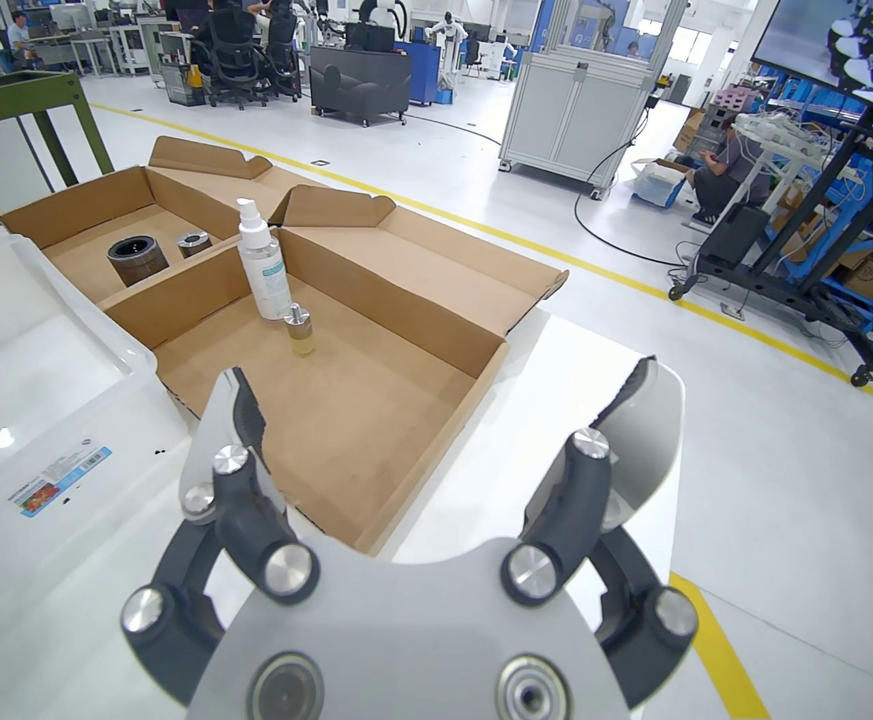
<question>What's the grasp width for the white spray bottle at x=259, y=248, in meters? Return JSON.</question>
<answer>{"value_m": 0.041}</answer>
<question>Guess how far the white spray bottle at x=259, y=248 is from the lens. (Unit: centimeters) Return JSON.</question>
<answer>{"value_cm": 32.2}</answer>
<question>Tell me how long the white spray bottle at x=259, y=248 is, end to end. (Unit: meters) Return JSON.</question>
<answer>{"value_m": 0.137}</answer>
